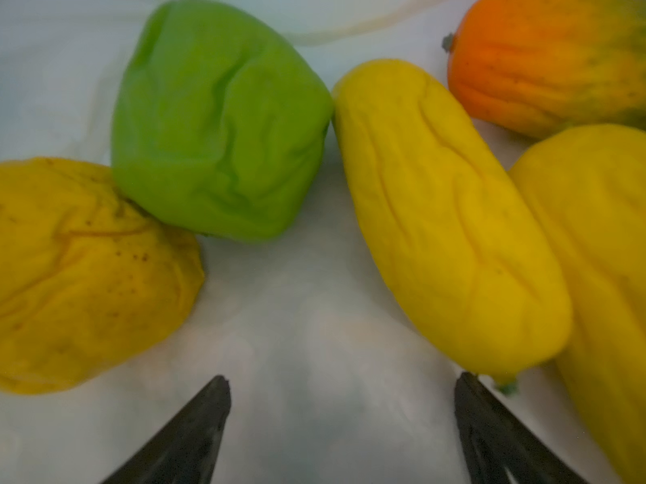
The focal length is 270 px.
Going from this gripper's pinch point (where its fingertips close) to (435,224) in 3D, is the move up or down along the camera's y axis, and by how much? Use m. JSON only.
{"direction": "up", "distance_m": 0.052}

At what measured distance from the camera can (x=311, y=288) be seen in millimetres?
118

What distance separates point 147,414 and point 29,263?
74mm

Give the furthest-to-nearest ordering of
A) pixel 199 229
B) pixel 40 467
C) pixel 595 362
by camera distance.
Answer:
pixel 40 467 → pixel 199 229 → pixel 595 362

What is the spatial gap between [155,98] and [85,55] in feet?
0.636

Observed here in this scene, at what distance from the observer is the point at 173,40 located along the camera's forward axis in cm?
7.8

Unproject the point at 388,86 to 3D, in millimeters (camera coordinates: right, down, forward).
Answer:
(21, -46, 83)

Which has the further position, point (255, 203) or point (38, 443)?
point (38, 443)

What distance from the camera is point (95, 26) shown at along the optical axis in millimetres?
210

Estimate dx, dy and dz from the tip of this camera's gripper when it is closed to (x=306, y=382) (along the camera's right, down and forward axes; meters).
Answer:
(-0.012, 0.003, 0.012)

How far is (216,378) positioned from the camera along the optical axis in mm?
89

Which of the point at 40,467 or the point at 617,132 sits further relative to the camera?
the point at 40,467

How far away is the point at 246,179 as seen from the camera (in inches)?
3.22

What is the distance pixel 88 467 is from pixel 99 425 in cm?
1.3

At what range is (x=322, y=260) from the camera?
0.396 ft

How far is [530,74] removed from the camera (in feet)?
0.262

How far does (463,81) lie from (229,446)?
0.506 feet

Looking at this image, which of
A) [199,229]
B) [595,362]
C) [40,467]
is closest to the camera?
[595,362]

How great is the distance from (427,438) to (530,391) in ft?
0.127

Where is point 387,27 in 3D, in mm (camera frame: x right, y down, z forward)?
(38, -119, 153)

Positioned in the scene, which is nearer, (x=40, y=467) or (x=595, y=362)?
(x=595, y=362)

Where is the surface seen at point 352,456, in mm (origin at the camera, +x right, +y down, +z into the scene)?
(11, 71, 96)

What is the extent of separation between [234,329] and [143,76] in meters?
0.090

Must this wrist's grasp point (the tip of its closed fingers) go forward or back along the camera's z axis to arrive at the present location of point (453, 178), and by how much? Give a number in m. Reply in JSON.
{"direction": "back", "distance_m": 0.026}

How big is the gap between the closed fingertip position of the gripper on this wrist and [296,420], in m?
0.023

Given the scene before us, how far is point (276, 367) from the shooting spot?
4.38 inches

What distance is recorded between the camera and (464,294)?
65 mm
